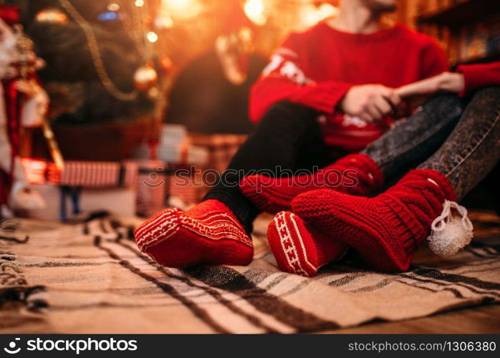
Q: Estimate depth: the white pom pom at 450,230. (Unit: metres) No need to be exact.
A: 0.82
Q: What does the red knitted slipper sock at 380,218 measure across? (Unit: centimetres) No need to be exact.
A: 12
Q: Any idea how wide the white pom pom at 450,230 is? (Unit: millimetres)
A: 68
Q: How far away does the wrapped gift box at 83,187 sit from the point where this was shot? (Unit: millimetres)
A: 1588
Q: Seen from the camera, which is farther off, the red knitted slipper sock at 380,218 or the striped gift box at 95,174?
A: striped gift box
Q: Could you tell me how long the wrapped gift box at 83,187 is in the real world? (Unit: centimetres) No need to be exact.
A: 32
